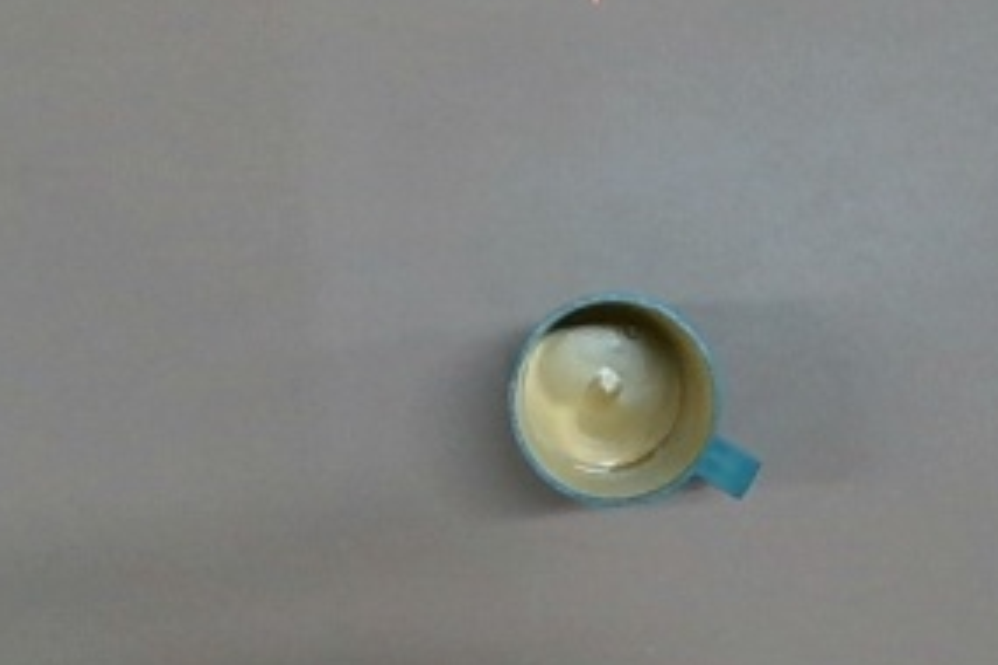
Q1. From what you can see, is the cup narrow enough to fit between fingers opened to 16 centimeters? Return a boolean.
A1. True

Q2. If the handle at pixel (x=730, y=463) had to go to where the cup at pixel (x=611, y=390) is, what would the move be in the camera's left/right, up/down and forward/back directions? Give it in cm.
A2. Left 5.3 centimeters; up 3.3 centimeters; forward 0.8 centimeters

